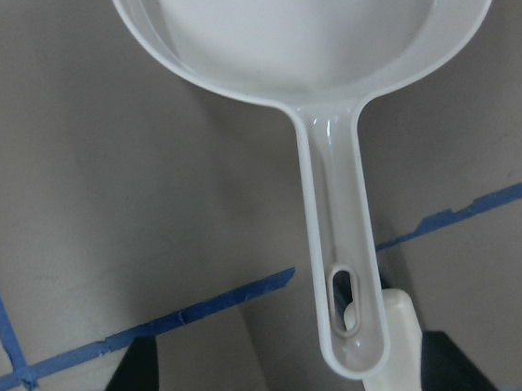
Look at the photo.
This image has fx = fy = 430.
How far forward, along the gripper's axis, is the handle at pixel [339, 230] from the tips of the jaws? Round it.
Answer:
5 cm.
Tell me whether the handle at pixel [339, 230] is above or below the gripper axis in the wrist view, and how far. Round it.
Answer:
Up: 3 cm.
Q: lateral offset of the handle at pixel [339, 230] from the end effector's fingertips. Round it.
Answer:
Right: 3 cm.
